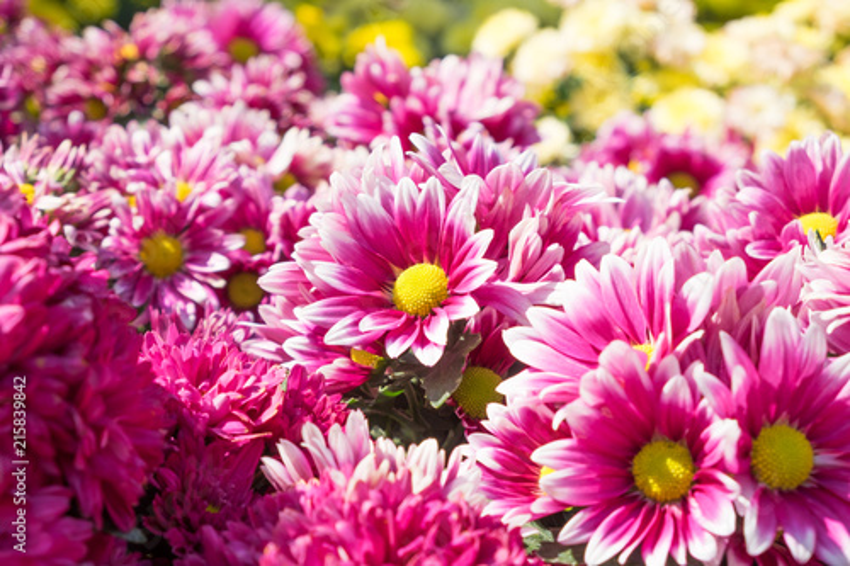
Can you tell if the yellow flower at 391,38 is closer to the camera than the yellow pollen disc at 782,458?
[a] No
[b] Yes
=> a
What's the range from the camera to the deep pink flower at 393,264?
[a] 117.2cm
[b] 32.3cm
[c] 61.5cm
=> b
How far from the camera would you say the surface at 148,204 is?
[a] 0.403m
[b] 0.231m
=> a
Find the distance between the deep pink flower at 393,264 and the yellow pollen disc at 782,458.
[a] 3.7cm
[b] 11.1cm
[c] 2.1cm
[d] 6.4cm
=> b
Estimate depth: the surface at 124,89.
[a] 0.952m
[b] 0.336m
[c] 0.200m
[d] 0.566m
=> d
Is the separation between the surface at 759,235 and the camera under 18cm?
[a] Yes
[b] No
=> b
